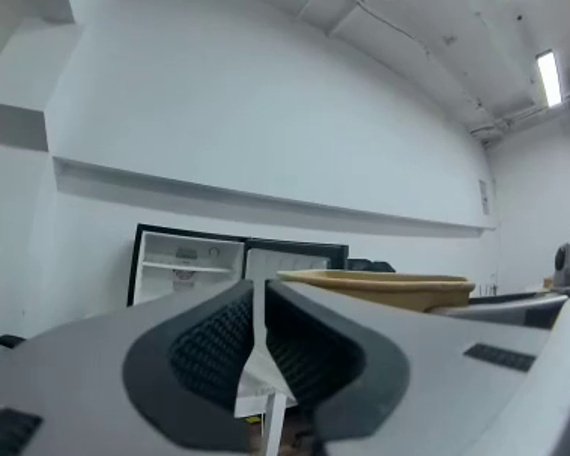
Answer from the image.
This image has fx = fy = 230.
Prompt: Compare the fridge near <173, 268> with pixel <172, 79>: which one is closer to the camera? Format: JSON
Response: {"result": "fridge near <173, 268>"}

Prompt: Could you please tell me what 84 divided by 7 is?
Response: 84 divided by 7 is 12.

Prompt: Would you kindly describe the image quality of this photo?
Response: The image is somewhat soft and low in detail, with a wide-angle distortion.

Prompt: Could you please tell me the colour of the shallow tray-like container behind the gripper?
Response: Tan or yellowish-brown

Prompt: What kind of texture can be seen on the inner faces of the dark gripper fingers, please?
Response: A ridged, bumpy texture

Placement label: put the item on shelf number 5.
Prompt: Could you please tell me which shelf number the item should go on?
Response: Shelf number 5

